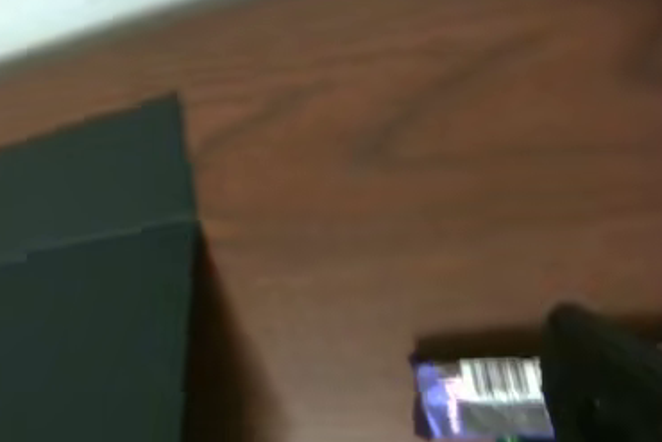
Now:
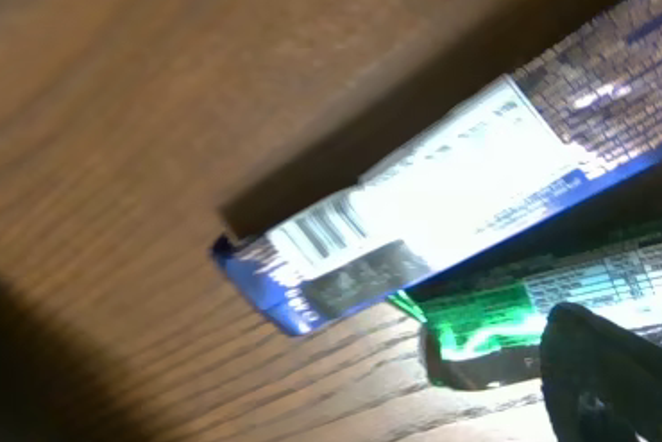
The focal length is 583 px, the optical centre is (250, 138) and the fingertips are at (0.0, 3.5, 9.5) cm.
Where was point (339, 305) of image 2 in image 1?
[476, 426]
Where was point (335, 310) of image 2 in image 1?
[472, 429]
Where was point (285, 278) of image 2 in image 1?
[453, 392]
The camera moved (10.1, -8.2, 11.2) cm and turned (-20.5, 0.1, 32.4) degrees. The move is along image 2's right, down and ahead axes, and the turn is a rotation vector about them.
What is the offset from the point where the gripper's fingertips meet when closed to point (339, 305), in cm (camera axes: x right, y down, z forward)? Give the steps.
Same point in image 1: (476, 426)
Lens distortion: small
Without the rotation = (476, 426) rotated by (20.5, -0.1, -32.4) degrees = (517, 58)
Shift in y = 58 - 305 = -247 px
Pixels from centre = 58 - 138 = -80 px
Depth = (focal length · move down - pixels from centre · move ahead) / shift = (583 · (-8.2) - (-80) · 11.2) / (-247) = (-4780.6 - (-896)) / (-247) = -3884.6 / (-247) = 15.7 cm
Right of the camera = (x - centre x) · depth / focal length = (339 - 250) · 15.7 / 583 = 2.4 cm
Down from the camera = (y - centre y) · depth / focal length = (305 - 138) · 15.7 / 583 = 4.5 cm
From the fingertips = (right, down, depth) - fingertips = (2.4, 4.5, 15.7) - (0.0, 3.5, 9.5) = (2.4, 1.0, 6.2) cm
Would closing now pinch that exact spot? no
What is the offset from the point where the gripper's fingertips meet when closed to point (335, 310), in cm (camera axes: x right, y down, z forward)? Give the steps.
Same point in image 1: (472, 429)
Lens distortion: small
Without the rotation = (472, 429) rotated by (20.5, -0.1, -32.4) degrees = (515, 62)
Shift in y = 62 - 310 = -248 px
Pixels from centre = 62 - 138 = -76 px
Depth = (focal length · move down - pixels from centre · move ahead) / shift = (583 · (-8.2) - (-76) · 11.2) / (-248) = (-4780.6 - (-851.2)) / (-248) = -3929.4 / (-248) = 15.8 cm
Right of the camera = (x - centre x) · depth / focal length = (335 - 250) · 15.8 / 583 = 2.3 cm
Down from the camera = (y - centre y) · depth / focal length = (310 - 138) · 15.8 / 583 = 4.7 cm
From the fingertips = (right, down, depth) - fingertips = (2.3, 4.7, 15.8) - (0.0, 3.5, 9.5) = (2.3, 1.2, 6.3) cm
Would closing now pinch that exact spot? no
